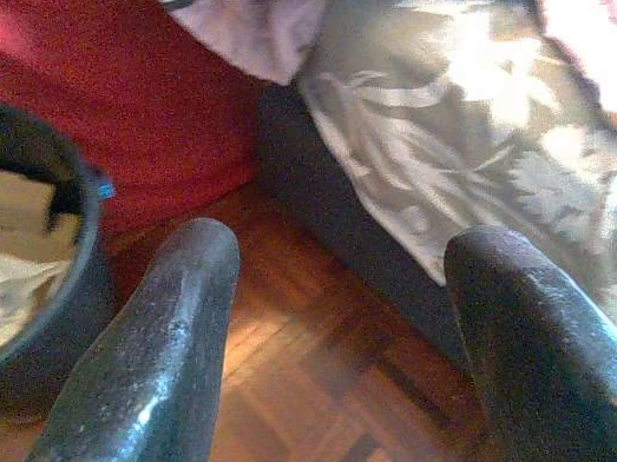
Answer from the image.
Q: In three-dimensional space, how far apart are the black bin located at (87, 281) and the point at (439, 183)? Reply in plain English.
A: Roughly 0.325 metres in a straight line.
Q: Quick one: depth of the black bin located at (87, 281)? Reply in plain English.
A: Close to 0.398 metres.
Q: The point at (192, 297) vs the point at (353, 1): is the first one farther from the camera? True or false?
A: False
Q: How far from the camera would you say the point at (439, 183) is? Reply in plain English.
A: 0.445 metres.
Q: Check the photo: how much farther is the point at (398, 406) than the point at (452, 39)? Reply in plain English.
A: 0.252 metres, approximately.
Q: Report the point-to-point distance between the point at (192, 297) and the point at (452, 39). Reply in plain English.
A: Best guess: 0.383 metres.
Q: If I drew a straight line from the point at (463, 175) to the point at (398, 406), how long would it be? Reply in plain English.
A: 0.358 metres
